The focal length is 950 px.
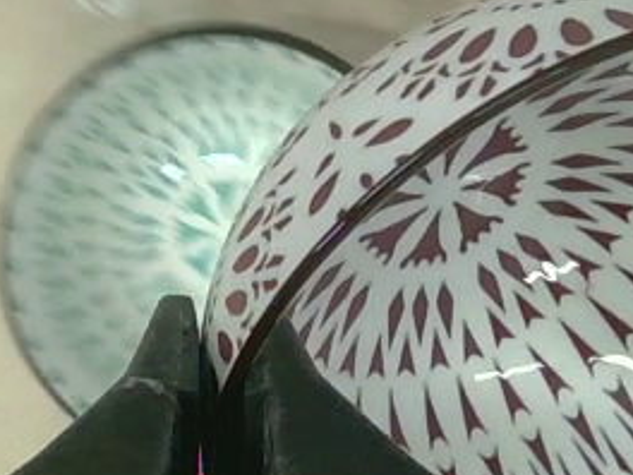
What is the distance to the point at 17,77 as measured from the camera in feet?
0.99

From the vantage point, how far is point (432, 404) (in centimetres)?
17.6

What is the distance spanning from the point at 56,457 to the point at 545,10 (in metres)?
0.07

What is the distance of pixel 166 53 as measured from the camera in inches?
9.36

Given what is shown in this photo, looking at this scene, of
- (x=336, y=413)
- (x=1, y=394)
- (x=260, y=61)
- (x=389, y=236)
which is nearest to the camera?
(x=336, y=413)

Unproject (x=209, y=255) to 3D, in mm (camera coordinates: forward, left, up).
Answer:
(294, 34, -6)

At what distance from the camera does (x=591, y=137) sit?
16.7 centimetres

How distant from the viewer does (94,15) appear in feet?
0.98

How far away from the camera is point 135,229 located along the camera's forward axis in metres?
0.28

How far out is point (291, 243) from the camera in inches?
4.29

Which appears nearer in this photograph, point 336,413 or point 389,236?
point 336,413

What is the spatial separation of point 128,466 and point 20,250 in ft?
0.57

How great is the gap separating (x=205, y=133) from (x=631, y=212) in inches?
5.28

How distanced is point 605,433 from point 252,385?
0.10m

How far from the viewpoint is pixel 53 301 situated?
0.25 meters

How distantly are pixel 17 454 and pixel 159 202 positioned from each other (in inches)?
4.69

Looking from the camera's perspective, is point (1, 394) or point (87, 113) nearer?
point (87, 113)

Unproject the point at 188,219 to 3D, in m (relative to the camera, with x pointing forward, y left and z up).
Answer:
(0.290, 0.040, 0.006)

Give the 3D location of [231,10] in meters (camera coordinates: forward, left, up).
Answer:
(0.299, 0.028, 0.073)

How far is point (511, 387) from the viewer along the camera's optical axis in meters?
0.18

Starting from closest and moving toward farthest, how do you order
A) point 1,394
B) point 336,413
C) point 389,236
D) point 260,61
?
point 336,413 < point 389,236 < point 260,61 < point 1,394

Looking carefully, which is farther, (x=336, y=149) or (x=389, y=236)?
(x=389, y=236)

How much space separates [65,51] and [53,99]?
0.64 inches
